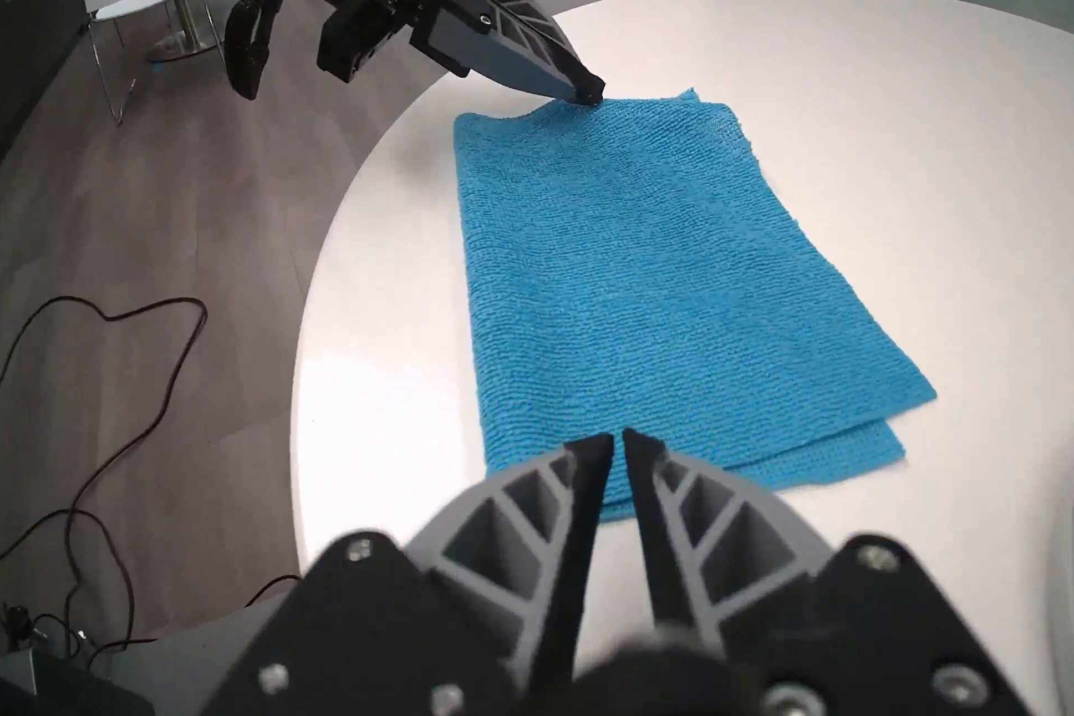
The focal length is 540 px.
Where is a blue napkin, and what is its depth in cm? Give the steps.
Pixel: (647, 289)
Opposite edges: (471, 313), (844, 279)
Size in the image = sqrt((844 - 471)**2 + (313 - 279)**2) = 375 px
Real size ~ 14.8 cm
Distance from the camera = focal length * real size / size in the image = 540 * 14.8 / 375 = 21.3 cm
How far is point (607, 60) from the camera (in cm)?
38.7
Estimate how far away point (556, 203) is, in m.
0.25
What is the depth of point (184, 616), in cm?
73.4
